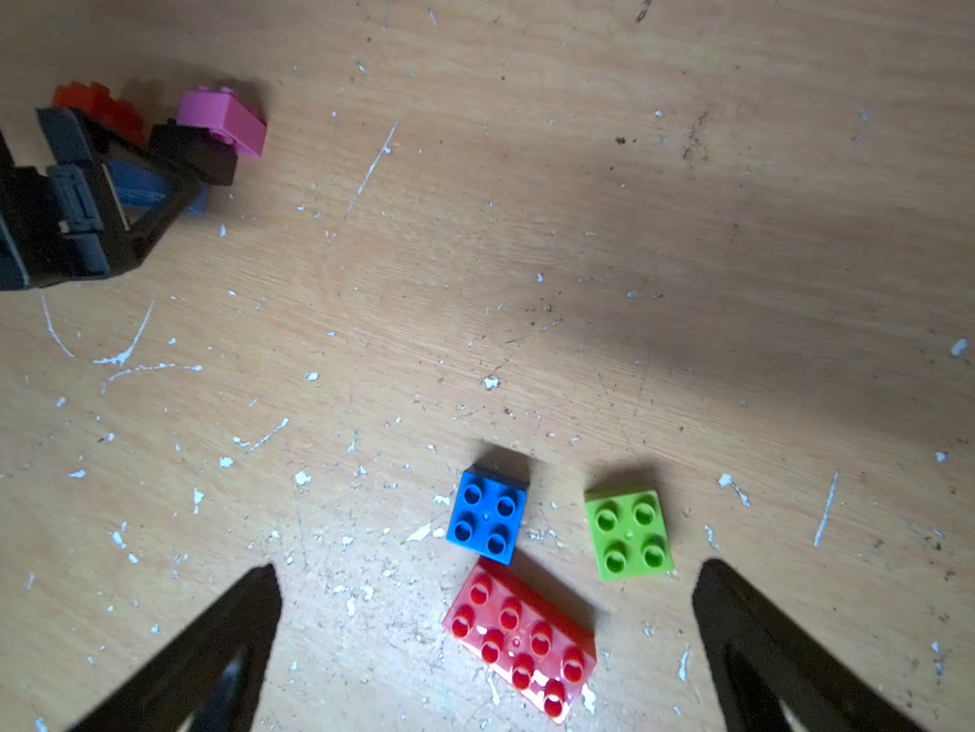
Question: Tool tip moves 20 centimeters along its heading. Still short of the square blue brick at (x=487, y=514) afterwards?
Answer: no

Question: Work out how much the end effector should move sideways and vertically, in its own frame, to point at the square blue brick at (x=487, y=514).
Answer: right by 0.5 centimeters, down by 7.3 centimeters

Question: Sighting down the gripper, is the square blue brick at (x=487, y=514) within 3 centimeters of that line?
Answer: no

